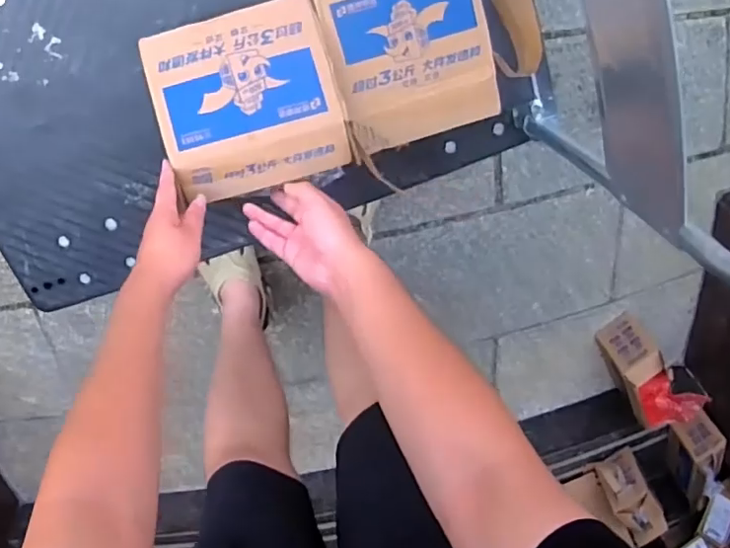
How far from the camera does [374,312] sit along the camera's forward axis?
1.667ft

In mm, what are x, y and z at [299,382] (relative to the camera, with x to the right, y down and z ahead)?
(-132, 228, 1271)

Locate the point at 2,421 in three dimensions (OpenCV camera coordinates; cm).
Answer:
(-80.1, 36.5, 118.8)

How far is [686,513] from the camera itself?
1.450 m

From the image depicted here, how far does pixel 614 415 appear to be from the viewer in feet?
4.770

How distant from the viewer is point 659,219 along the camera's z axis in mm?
566

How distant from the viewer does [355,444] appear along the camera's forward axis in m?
0.705

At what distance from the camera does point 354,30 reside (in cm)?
65.1

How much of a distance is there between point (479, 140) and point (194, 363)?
70.8 cm

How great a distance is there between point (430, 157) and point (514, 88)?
160 millimetres

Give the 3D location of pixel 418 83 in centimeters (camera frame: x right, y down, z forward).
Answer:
(7.0, -22.0, 69.6)

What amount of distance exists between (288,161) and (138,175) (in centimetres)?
25.0

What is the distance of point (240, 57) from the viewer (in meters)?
0.624

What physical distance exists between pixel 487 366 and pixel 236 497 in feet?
2.789

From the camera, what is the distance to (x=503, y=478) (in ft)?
1.221

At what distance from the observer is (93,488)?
35.0 cm

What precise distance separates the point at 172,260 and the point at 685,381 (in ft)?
5.112
